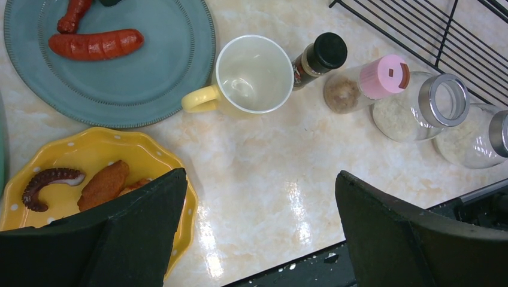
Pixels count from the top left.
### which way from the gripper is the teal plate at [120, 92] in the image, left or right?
left

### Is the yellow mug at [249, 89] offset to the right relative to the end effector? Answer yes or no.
No.

